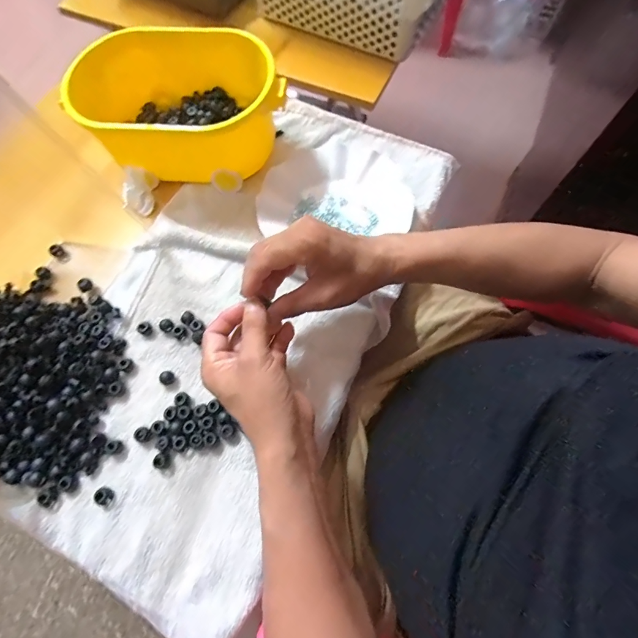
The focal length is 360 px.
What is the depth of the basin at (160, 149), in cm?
45.0
